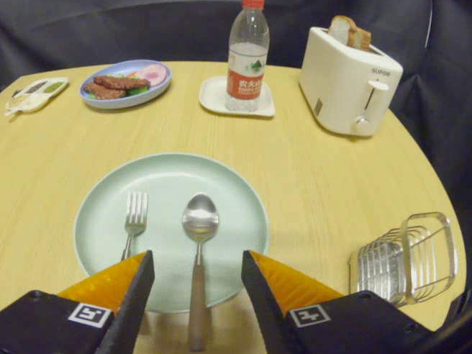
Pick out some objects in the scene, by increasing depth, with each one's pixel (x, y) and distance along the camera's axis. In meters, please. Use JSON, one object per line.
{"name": "silver fork", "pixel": [137, 204], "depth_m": 0.265}
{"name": "light green plate", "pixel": [170, 180], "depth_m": 0.294}
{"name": "white toaster", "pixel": [348, 90], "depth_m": 0.300}
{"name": "grilled meat", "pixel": [108, 82], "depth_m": 0.454}
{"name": "blue oval plate", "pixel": [126, 67], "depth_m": 0.549}

